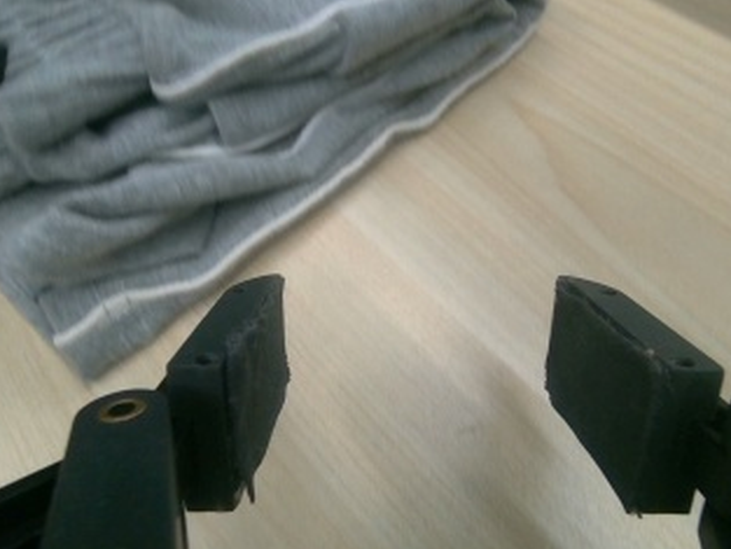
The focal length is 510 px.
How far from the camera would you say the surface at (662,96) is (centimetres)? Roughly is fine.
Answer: 17 centimetres
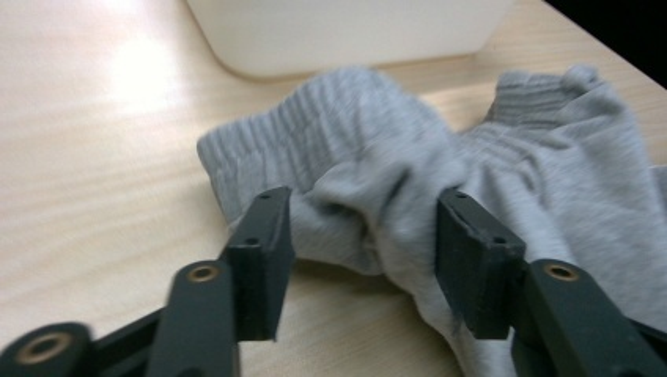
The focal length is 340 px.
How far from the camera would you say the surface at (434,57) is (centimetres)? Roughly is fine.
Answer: 30 centimetres
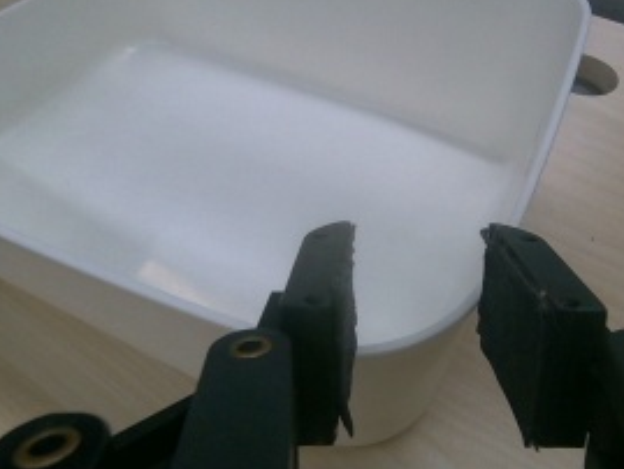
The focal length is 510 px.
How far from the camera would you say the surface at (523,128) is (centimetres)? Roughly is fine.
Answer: 24 centimetres
